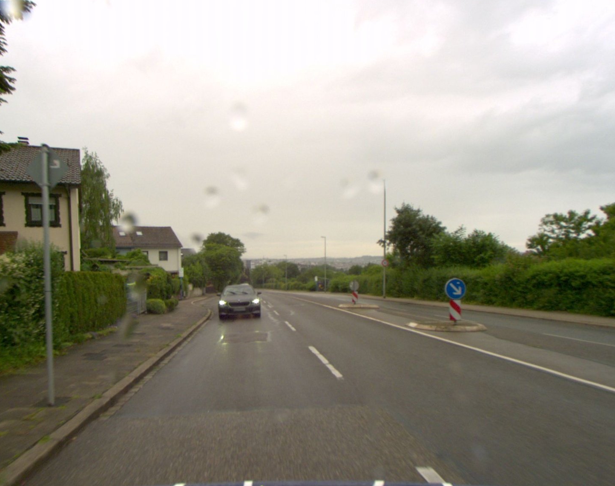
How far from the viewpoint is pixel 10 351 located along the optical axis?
5.91 metres

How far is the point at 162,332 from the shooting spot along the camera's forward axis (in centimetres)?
1180

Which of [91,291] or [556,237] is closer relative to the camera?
[91,291]

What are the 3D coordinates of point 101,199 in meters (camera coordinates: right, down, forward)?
(-19.60, -4.09, 34.61)

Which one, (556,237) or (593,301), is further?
(556,237)

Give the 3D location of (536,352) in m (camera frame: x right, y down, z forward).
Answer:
(4.85, 2.42, 9.07)

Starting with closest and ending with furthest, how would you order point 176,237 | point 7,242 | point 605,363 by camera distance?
point 605,363 < point 7,242 < point 176,237

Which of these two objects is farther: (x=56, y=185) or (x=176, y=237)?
(x=176, y=237)

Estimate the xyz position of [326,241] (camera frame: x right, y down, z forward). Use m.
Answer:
(2.73, 0.05, 73.32)

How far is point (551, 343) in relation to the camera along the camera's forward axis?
10.6 meters

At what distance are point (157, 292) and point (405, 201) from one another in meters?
23.9

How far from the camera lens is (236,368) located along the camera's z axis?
23.9 ft

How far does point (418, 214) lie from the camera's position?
35020mm

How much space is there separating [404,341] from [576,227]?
20703mm

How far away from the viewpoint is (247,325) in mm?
14505

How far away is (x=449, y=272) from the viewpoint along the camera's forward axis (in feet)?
91.2

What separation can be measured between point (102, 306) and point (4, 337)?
4.44 metres

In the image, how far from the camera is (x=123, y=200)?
38192 millimetres

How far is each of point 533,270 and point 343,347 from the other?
46.4 ft

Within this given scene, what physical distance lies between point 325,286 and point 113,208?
1749 inches

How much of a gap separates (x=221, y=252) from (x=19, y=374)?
62.8 metres

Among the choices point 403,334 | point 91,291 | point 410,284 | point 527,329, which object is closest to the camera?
point 91,291

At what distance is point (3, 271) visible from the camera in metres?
5.97
